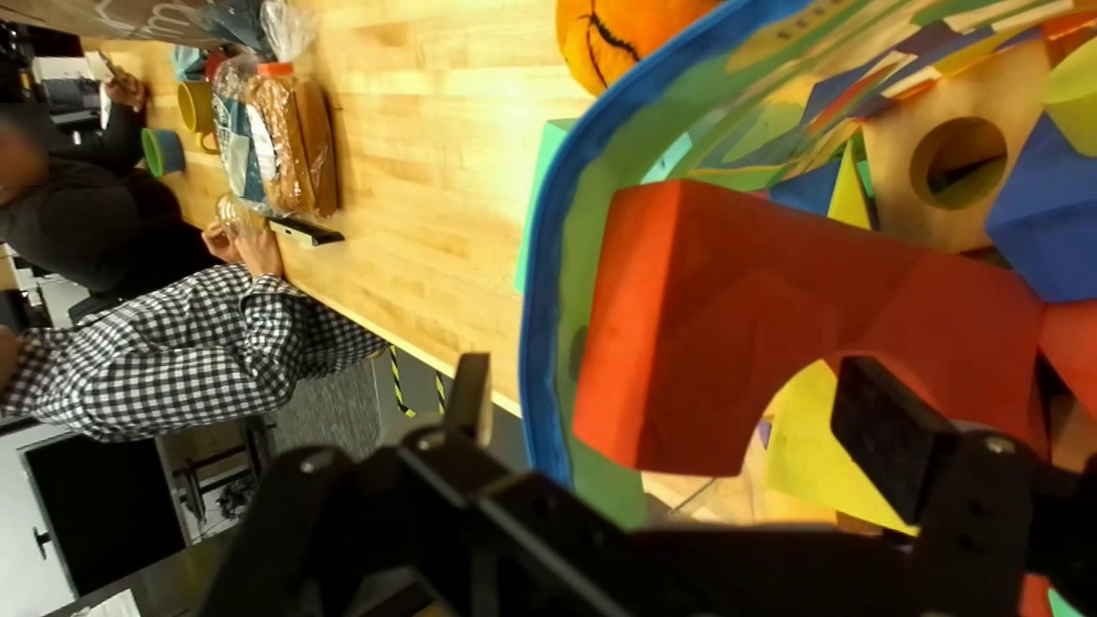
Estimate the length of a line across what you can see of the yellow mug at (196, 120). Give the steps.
Physical size ≈ 11.0 cm
Edges: (193, 81), (199, 146)
Size in pixels = sqrt((199 - 193)^2 + (146 - 81)^2) = 65 px
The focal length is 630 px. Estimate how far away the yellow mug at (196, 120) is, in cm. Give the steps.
Depth = focal length * physical size / size in pixels = 630 * 11.0 / 65 = 106.6 cm
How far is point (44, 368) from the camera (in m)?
1.027
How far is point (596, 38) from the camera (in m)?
0.374
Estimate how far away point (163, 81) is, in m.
1.544
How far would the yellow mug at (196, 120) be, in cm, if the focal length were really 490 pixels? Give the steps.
Depth = focal length * physical size / size in pixels = 490 * 11.0 / 65 = 82.9 cm
